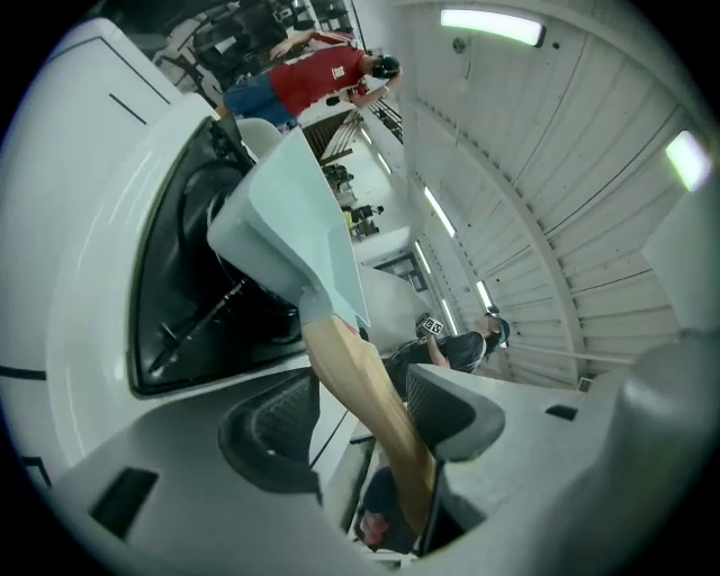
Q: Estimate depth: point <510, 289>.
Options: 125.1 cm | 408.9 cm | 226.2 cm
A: 226.2 cm
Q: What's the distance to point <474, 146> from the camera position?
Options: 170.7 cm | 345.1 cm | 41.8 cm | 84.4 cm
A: 170.7 cm
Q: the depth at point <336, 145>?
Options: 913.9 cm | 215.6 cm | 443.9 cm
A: 443.9 cm
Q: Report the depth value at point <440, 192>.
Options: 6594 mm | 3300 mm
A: 3300 mm
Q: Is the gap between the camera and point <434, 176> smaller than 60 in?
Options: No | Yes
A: No
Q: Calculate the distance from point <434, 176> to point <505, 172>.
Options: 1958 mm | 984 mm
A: 1958 mm
